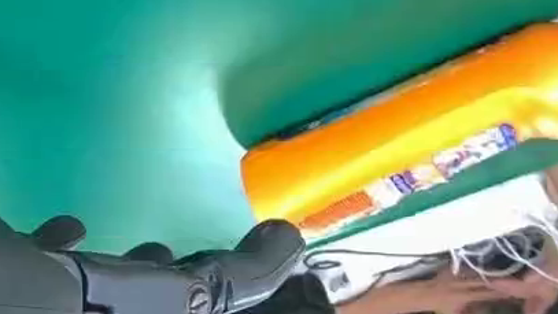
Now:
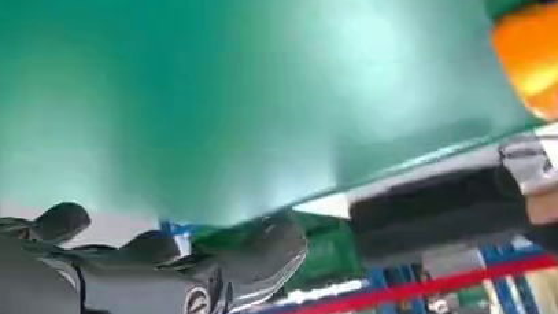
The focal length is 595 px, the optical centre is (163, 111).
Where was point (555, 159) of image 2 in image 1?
[351, 271]
